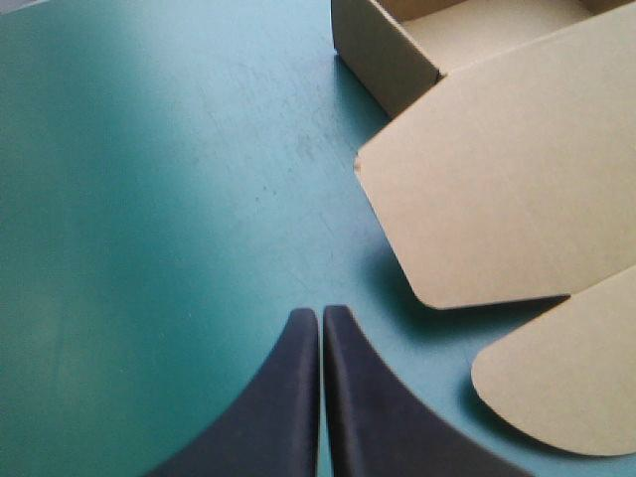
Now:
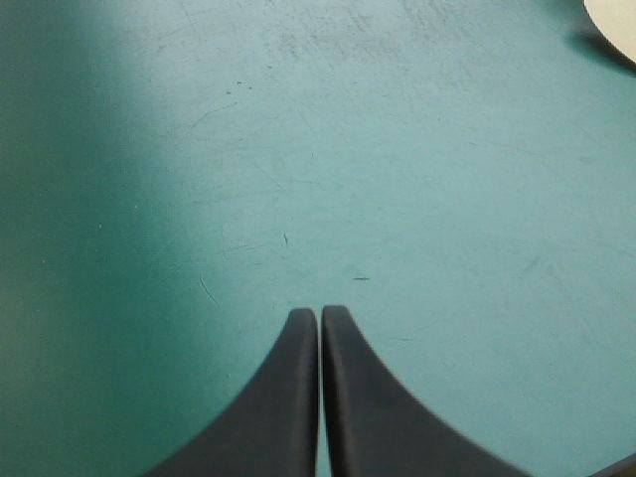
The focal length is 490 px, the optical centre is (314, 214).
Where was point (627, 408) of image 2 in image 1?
out of view
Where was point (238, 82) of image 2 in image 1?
[264, 187]
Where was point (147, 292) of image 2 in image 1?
[207, 394]
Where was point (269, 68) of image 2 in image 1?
[289, 170]
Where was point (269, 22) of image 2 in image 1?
[286, 124]
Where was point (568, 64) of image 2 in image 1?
hidden
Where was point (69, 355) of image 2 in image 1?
[151, 453]
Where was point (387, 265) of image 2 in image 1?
[400, 356]
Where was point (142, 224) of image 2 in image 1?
[197, 331]
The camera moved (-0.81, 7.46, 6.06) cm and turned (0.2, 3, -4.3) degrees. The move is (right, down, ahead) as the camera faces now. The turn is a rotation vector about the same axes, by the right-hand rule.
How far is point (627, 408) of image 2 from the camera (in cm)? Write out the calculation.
In image 1: out of view, so can't triangulate
Depth by eye: about 24.4 cm
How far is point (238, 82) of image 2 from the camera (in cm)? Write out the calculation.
In image 1: (264, 187)
Lens distortion: small
Corrected for the turn = (264, 187) rotated by (-0.2, -3, 4.3) degrees = (240, 184)
Disparity in y = 184 - 82 = 102 px
Pixels from centre = 184 - 214 = -30 px
Depth = (focal length * move down - pixels from centre * move ahead) / disparity = (490 * 7.46 - (-30) * 6.06) / 102 = (3655.4 - (-181.8)) / 102 = 3837.2 / 102 = 37.6 cm
